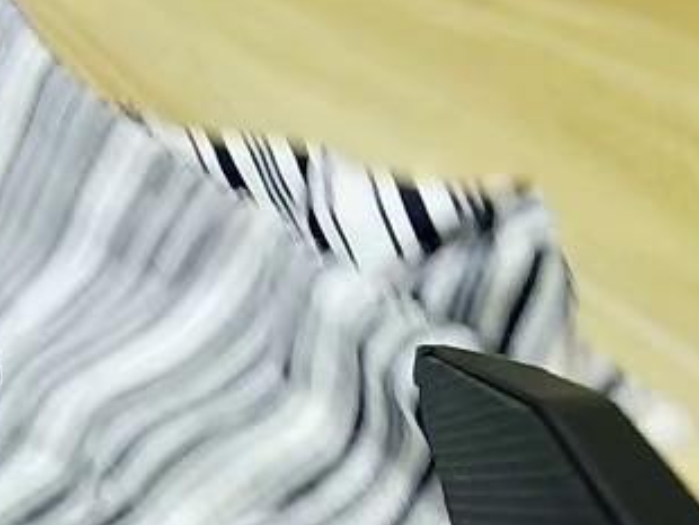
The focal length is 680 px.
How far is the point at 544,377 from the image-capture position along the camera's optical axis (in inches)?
3.34

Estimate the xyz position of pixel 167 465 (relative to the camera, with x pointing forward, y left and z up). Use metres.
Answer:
(0.141, 0.039, -0.044)

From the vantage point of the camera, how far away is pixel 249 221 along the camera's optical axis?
18.5cm

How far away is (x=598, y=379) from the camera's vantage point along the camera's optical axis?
137 millimetres

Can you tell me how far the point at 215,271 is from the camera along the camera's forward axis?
0.582 feet

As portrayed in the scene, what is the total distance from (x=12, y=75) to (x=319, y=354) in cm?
19.4

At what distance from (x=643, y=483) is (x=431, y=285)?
95 mm

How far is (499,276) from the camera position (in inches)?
6.10

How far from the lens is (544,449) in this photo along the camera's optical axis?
2.77 inches

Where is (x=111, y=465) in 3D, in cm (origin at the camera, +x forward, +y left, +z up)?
(14.4, 5.3, -4.5)

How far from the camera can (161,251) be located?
0.188m

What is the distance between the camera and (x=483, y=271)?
15.7 centimetres

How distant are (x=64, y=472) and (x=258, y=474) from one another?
0.048 meters

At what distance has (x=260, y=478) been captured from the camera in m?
0.135

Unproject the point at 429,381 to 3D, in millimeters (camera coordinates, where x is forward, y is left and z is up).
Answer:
(100, -11, -17)
